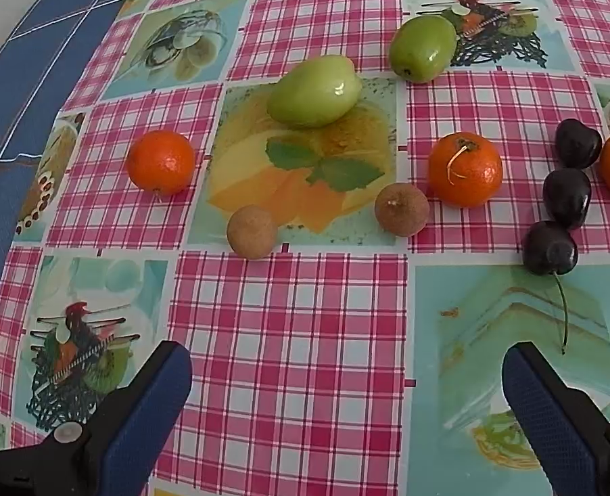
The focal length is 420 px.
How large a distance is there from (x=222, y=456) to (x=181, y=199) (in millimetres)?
147

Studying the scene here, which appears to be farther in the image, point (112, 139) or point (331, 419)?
point (112, 139)

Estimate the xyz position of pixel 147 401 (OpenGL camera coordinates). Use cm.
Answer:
(-3.7, -3.5, -8.7)

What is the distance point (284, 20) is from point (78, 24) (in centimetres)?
28.9

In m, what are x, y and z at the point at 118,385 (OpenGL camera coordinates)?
(-0.104, -0.076, -0.205)

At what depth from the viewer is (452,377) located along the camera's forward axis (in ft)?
0.554

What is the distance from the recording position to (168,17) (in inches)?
12.95

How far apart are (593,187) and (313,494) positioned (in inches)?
8.29

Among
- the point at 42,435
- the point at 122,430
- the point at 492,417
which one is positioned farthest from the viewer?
the point at 42,435

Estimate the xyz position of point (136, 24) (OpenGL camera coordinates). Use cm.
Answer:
(-17.0, 21.5, -34.0)

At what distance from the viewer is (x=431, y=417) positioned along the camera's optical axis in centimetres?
16.4

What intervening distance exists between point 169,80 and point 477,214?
9.49 inches

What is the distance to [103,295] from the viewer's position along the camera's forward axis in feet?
0.751

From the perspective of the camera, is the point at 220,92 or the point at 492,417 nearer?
the point at 492,417

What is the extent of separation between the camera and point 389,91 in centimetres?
23.9

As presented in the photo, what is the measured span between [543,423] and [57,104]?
41.9 cm

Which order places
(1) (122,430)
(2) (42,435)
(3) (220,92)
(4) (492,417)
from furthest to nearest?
(3) (220,92), (2) (42,435), (4) (492,417), (1) (122,430)

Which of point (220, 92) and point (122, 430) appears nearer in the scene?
point (122, 430)

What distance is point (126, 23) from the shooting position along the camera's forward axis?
1.144 feet

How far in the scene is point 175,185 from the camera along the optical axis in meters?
0.229

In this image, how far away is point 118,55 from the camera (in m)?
0.328

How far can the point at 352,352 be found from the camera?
0.185 metres

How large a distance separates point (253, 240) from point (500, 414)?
5.45 inches
